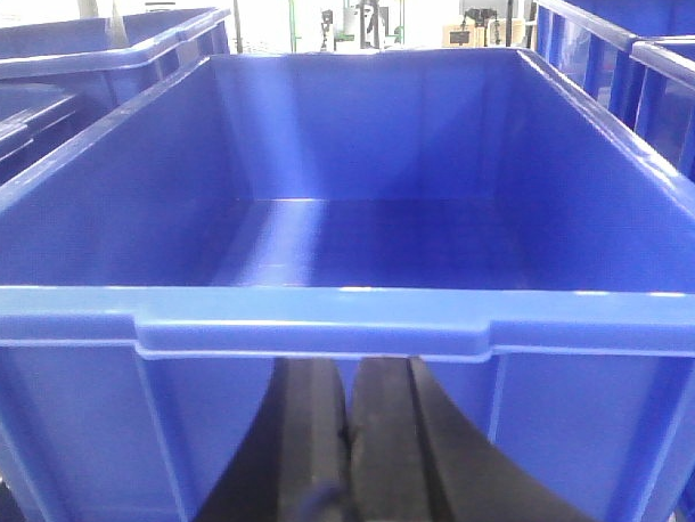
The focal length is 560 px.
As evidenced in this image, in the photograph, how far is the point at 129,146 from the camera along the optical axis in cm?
41.7

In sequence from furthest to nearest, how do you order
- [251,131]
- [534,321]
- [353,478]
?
1. [251,131]
2. [534,321]
3. [353,478]

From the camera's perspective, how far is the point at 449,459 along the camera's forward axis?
0.253ft

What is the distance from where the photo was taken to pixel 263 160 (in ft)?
2.15

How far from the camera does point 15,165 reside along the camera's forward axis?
1.371 ft

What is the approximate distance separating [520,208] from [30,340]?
45.2 centimetres

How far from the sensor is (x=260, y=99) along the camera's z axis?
2.045ft

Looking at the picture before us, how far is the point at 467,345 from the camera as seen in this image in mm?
194

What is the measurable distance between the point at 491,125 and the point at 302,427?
1.930ft

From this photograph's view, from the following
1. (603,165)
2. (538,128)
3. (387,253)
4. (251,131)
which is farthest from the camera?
(251,131)

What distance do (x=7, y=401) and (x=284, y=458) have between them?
207 mm

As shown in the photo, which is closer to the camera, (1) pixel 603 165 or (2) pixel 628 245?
(2) pixel 628 245

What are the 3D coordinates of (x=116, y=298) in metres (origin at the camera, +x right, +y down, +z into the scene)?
(-0.087, 0.014, 0.213)

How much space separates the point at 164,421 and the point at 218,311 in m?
0.06

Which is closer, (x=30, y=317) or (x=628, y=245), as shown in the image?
(x=30, y=317)

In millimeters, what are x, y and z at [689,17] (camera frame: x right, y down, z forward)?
(595, -424, 970)

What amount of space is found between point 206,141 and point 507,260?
32.7cm

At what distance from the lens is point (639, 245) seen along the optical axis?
303mm

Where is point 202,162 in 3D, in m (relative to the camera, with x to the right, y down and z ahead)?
(-0.147, -0.100, 0.569)

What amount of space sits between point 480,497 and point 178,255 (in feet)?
1.52

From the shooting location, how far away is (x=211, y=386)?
224mm

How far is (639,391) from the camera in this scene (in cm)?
21.3

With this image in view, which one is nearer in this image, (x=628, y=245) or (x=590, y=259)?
(x=628, y=245)
